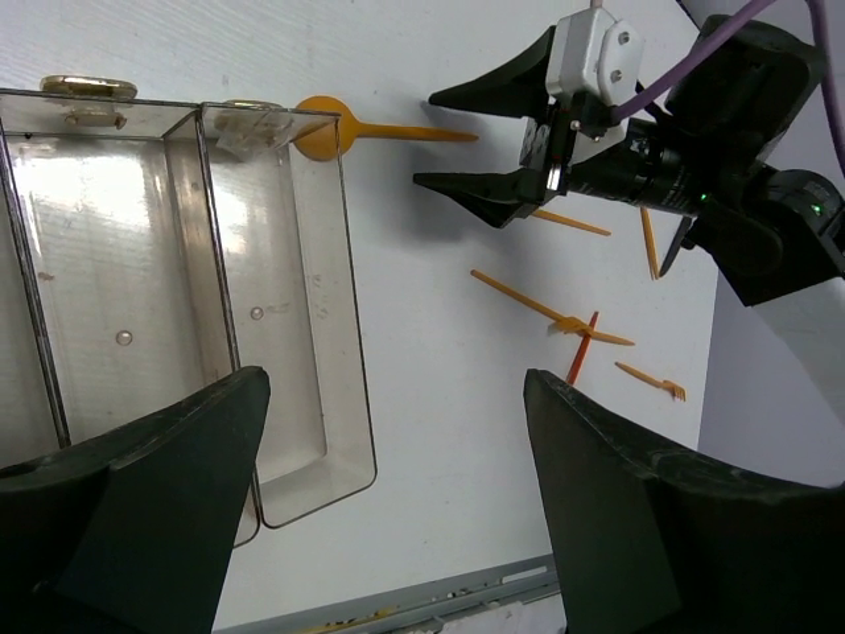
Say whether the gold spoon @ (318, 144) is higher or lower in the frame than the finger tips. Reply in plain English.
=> The gold spoon @ (318, 144) is higher in the frame.
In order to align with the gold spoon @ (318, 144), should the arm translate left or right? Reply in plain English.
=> Left for the gold spoon @ (318, 144).
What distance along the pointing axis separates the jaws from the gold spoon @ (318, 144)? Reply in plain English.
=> 0.225 m ahead.
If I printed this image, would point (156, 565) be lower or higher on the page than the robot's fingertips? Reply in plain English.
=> In the image, point (156, 565) appears lower than the robot's fingertips.
